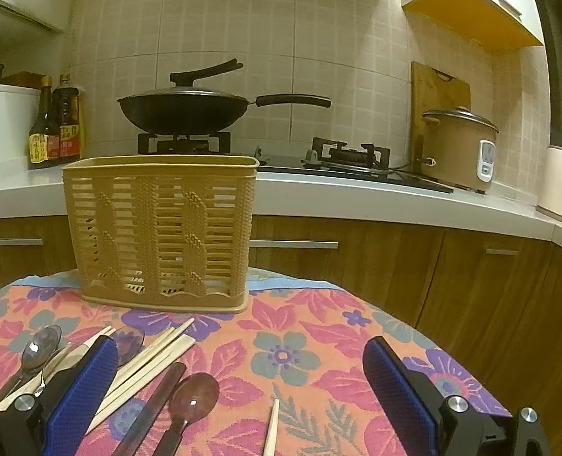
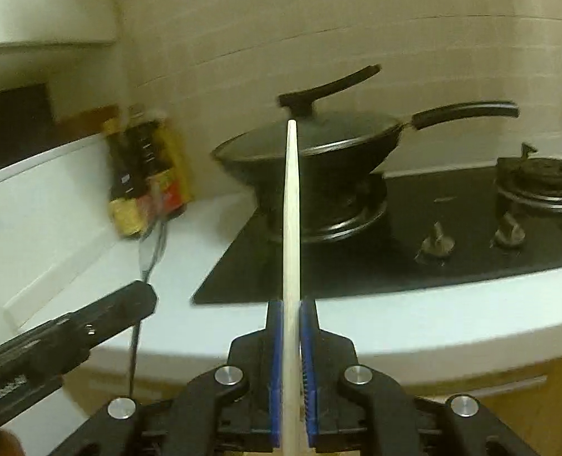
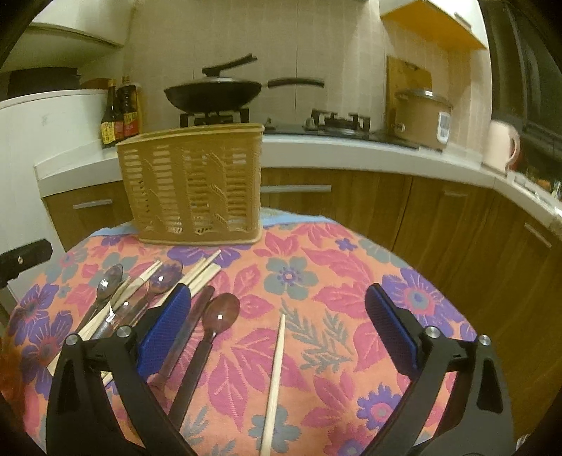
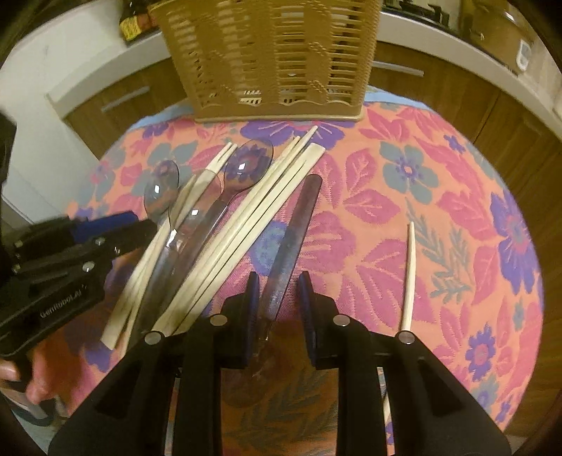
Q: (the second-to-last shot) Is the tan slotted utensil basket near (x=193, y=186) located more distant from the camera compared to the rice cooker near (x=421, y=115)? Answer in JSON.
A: {"estimate": false}
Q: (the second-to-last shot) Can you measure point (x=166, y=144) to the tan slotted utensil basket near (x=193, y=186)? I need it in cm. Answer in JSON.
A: {"estimate_cm": 5.9}
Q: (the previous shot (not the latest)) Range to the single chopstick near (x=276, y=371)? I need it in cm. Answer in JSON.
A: {"estimate_cm": 13.7}
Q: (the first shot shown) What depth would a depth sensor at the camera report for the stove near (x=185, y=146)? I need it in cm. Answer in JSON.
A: {"estimate_cm": 64.0}
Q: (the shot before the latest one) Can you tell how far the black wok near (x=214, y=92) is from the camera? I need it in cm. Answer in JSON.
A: {"estimate_cm": 47.0}
